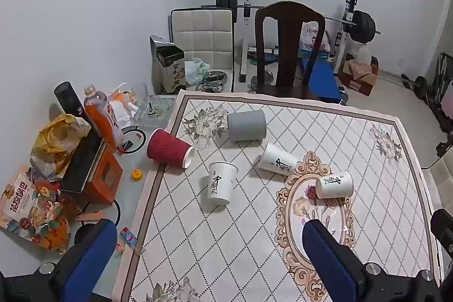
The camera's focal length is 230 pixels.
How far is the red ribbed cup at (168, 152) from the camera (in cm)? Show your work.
Physical size ≈ 7.8 cm
Opposite edges: (164, 163), (176, 136)
Size in pixels = √((176 - 164)² + (163 - 136)²) = 30 px
Depth = focal length · physical size / size in pixels = 230 · 7.8 / 30 = 59.8 cm
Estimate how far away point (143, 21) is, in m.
0.950
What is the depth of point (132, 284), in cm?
43.0
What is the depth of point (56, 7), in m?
0.421
